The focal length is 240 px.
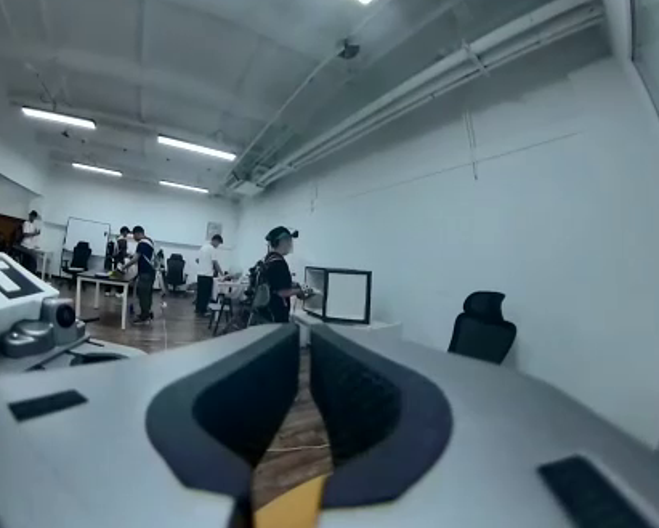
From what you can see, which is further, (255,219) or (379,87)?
(255,219)

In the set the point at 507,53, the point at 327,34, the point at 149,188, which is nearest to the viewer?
the point at 507,53

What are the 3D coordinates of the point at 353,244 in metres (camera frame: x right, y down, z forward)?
(0.292, -0.226, 2.923)

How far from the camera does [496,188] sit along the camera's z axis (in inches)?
64.49

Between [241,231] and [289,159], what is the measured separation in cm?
365.2

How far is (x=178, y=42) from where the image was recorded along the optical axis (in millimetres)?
1729

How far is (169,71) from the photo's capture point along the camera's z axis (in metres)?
2.14

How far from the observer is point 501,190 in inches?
63.42

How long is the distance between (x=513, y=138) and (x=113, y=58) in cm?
462.1

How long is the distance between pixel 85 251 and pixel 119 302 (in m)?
1.98

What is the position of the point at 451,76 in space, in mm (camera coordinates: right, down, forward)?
(986, -1369, 1407)

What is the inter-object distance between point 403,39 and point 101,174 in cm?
683.4

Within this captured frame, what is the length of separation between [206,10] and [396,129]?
244.7 centimetres

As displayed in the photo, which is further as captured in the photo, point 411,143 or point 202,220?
point 202,220

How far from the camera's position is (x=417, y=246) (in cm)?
223.4

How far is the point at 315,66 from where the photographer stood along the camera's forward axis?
2322mm

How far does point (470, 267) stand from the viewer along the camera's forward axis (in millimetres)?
1839

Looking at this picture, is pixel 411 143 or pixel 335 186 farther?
pixel 335 186

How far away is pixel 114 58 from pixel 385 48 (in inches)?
136.51

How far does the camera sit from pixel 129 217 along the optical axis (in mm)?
4706

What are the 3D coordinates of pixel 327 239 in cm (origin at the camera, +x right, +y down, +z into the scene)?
(-1.8, -32.6, 333.5)

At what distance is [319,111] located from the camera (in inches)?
121.70

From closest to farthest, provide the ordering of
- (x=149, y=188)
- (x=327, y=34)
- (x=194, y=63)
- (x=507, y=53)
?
(x=507, y=53)
(x=327, y=34)
(x=194, y=63)
(x=149, y=188)
